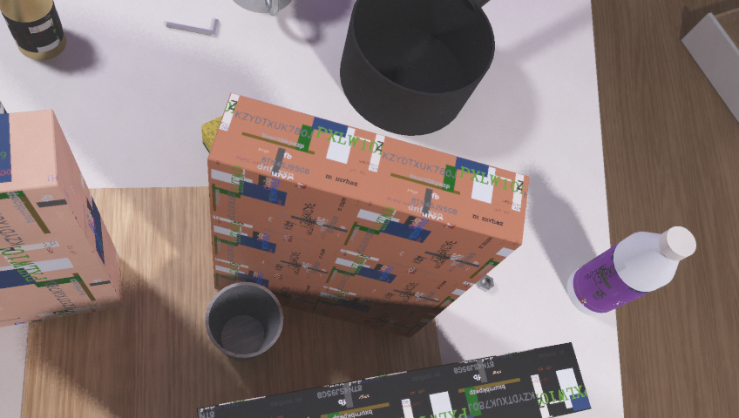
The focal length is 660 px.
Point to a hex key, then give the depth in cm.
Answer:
(195, 29), 80.0 cm

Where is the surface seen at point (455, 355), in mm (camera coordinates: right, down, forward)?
(92, 158, 711)

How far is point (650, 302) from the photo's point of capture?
1481 mm

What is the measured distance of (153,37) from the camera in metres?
0.791

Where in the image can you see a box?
[353,217]

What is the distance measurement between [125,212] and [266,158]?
13.18 inches

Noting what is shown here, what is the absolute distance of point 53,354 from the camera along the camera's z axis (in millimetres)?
632

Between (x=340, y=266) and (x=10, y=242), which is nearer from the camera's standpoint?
(x=10, y=242)

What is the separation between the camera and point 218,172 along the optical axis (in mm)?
435

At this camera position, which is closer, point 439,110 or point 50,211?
point 50,211

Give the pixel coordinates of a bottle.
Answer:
(629, 270)

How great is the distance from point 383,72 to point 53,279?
0.460 metres

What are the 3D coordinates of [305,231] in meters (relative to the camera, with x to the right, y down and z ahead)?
(-0.048, 0.017, 0.496)

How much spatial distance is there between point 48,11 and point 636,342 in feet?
4.194

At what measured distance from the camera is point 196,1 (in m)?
0.823

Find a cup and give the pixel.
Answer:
(244,320)

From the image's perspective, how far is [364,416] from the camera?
46.6 centimetres

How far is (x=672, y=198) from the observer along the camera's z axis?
160.4 cm

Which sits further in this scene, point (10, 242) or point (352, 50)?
point (352, 50)

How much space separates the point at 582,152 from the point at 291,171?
0.533m

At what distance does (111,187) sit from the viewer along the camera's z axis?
2.326 ft
